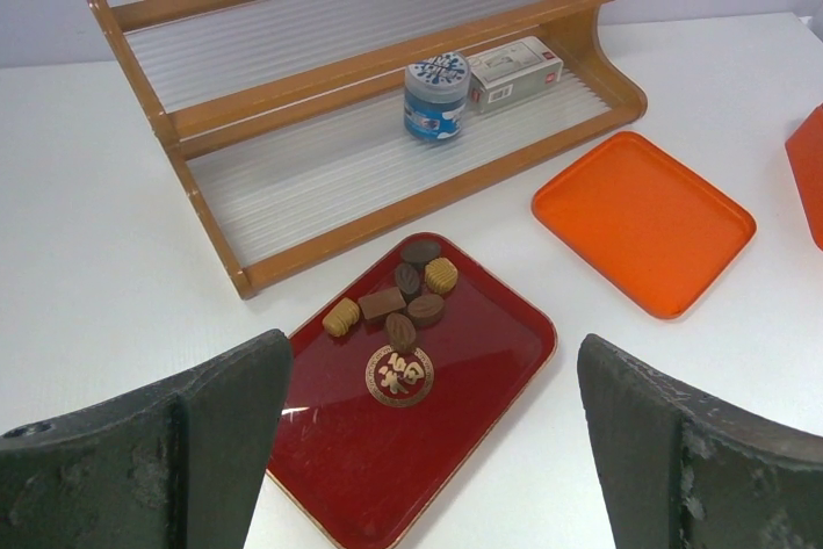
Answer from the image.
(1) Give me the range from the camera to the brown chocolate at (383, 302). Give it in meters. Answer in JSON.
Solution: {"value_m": 0.428}
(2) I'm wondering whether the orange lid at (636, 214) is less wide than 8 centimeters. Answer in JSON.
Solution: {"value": false}
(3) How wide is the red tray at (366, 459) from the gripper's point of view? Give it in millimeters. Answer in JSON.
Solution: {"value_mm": 170}
